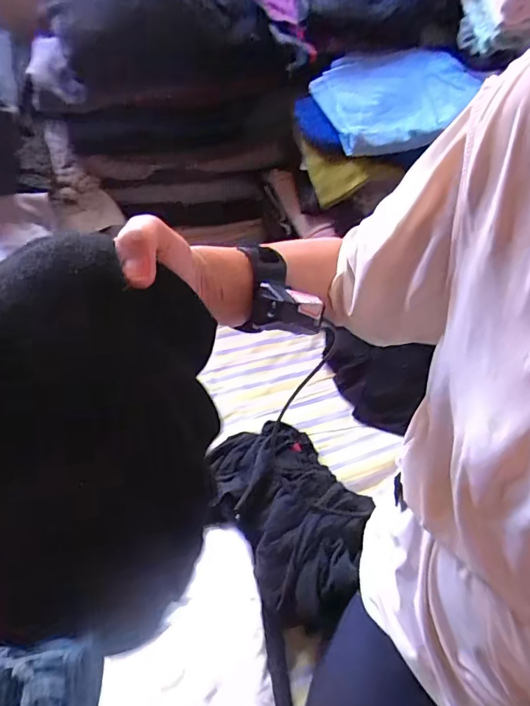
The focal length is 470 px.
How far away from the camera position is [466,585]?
407mm

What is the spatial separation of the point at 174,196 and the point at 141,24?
328 millimetres

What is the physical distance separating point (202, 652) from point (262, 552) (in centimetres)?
12.5

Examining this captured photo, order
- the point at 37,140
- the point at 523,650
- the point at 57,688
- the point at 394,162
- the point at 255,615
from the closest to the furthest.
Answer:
1. the point at 523,650
2. the point at 57,688
3. the point at 255,615
4. the point at 394,162
5. the point at 37,140

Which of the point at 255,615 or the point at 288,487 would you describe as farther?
the point at 288,487

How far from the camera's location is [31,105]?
2.774ft

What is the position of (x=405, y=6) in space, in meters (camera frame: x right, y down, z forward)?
(0.278, -0.682, 0.919)

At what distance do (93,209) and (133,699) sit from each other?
0.855m

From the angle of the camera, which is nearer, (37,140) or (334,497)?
(334,497)

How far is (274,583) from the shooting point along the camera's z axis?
1.787 feet

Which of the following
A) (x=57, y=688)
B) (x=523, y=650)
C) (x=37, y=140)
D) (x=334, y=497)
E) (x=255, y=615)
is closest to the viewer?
(x=523, y=650)

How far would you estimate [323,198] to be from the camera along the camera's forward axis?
86.1 centimetres

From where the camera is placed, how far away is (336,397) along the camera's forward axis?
30.89 inches

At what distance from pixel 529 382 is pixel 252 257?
0.749ft

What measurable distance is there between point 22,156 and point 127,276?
0.920 metres

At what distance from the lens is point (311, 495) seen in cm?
62.2

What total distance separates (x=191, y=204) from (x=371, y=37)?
49.4 centimetres

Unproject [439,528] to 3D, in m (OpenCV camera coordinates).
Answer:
(0.154, 0.155, 0.412)

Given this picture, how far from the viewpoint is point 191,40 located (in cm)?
89.0

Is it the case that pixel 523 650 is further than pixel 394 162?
No

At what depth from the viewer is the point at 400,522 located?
1.658 feet

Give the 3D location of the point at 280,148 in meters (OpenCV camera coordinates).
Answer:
(0.033, -0.445, 1.013)

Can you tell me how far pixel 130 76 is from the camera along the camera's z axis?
890 mm
